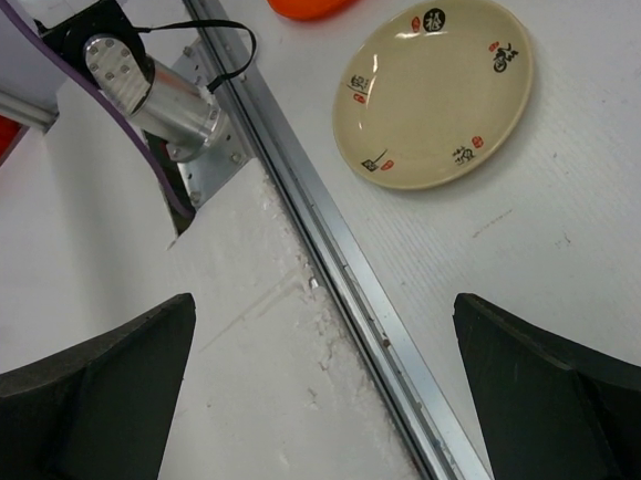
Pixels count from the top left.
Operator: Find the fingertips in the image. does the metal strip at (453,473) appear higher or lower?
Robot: lower
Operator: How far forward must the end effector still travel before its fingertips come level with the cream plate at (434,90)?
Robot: around 21.5 centimeters
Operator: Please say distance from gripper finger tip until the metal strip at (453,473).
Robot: around 18.3 centimeters
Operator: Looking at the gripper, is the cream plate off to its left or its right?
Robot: right
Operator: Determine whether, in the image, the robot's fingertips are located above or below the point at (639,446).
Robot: above
